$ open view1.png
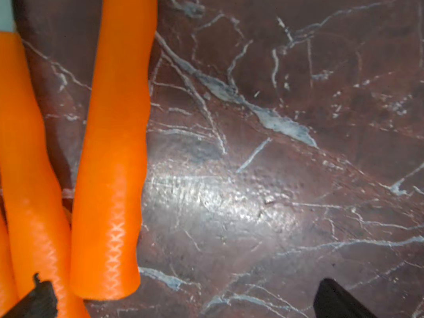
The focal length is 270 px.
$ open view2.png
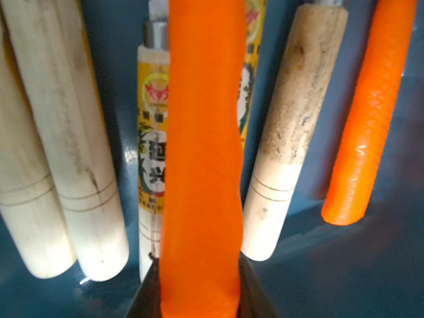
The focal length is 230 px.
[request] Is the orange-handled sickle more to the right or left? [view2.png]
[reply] right
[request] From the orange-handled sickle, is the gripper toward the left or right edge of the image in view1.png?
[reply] right
